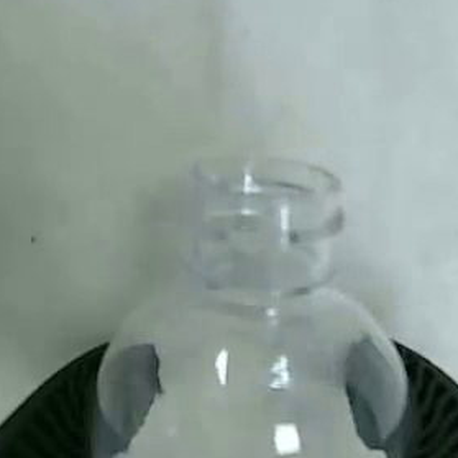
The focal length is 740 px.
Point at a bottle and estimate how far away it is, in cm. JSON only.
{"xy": [251, 386], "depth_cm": 12.1}
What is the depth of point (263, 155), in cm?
11.4
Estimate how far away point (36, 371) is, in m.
0.133
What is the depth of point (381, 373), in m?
0.119
